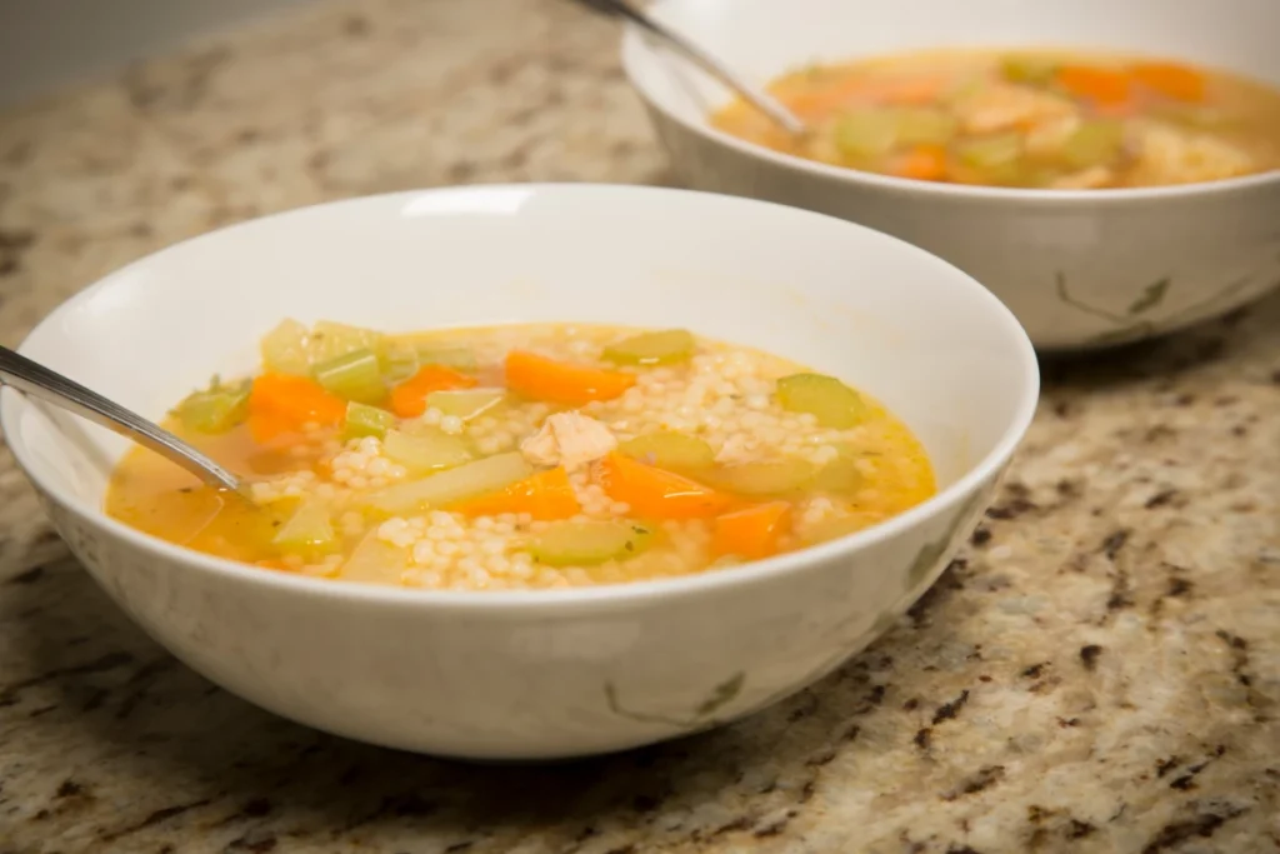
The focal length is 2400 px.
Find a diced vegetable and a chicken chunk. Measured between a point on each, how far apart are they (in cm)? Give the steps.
Diced vegetable: at (450, 485), depth ≈ 43.3 cm
Chicken chunk: at (1010, 108), depth ≈ 59.2 cm
Offset in the image plane ≈ 15.4 cm
Depth offset = 59.2 − 43.3 = 15.9 cm
Total distance = √(offset in the image plane² + depth offset²) = √(15.4² + 15.9²) = 22.1 cm
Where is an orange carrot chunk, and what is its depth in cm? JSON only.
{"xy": [658, 490], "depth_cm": 43.1}
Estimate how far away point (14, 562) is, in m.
0.477
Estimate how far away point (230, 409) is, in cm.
46.9
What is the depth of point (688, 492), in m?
0.433
